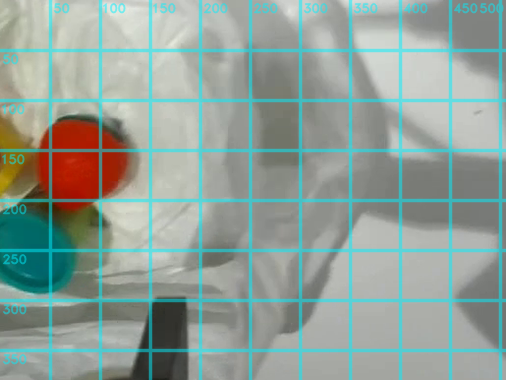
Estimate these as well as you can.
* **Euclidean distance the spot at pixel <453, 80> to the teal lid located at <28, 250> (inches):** 9.2
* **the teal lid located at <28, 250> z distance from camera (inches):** 14.8
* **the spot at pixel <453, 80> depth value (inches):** 14.1
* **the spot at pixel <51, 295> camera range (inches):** 16.3
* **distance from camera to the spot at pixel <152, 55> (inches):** 14.5
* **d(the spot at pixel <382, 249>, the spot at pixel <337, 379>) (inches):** 4.0
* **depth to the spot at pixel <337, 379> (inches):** 17.9
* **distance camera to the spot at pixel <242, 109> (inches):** 11.6
